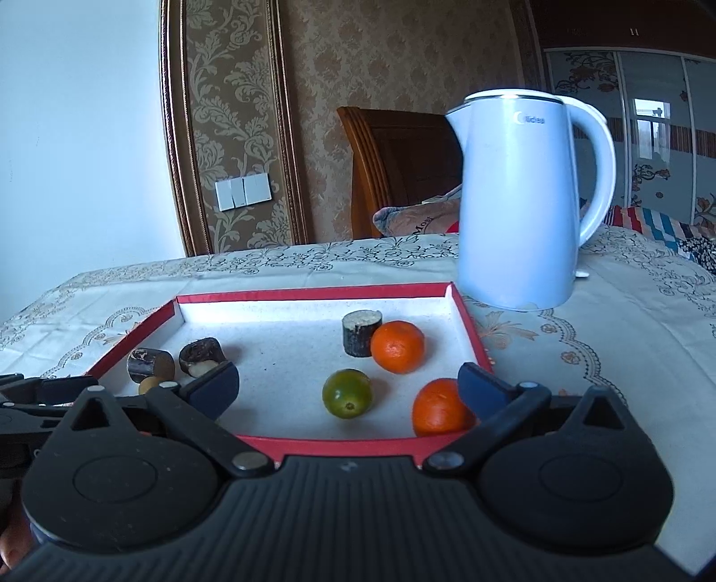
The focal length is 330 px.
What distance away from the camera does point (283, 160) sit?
3.321 ft

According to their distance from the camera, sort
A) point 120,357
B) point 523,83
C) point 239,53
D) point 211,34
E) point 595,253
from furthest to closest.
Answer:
point 523,83
point 239,53
point 211,34
point 595,253
point 120,357

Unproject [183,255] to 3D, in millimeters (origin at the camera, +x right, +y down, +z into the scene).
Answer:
(-482, -82, 899)

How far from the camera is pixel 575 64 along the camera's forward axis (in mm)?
2187

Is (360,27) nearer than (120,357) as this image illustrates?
No

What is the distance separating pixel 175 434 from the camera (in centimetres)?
6.5

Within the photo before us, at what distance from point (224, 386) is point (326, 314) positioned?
0.769 feet

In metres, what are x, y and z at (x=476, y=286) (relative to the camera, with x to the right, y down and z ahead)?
(0.142, 0.003, 0.349)

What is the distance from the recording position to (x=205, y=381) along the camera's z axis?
0.326ft

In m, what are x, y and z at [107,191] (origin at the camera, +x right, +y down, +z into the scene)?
(-0.688, -0.263, 0.753)

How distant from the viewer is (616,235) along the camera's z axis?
1.678ft

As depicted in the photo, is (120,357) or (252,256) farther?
(252,256)

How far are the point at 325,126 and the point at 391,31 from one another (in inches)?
25.39

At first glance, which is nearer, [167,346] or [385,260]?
[167,346]

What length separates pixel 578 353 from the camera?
0.761 ft

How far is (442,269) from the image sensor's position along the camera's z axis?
443mm

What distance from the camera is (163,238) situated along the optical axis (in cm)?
86.4

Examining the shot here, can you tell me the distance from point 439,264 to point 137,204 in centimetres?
83.2

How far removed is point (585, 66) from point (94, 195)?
3.847 metres

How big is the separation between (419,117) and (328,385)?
56.28 inches

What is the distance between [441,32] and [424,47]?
22.9 centimetres

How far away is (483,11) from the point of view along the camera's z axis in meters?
1.586

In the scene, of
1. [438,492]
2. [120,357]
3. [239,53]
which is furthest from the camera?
[239,53]
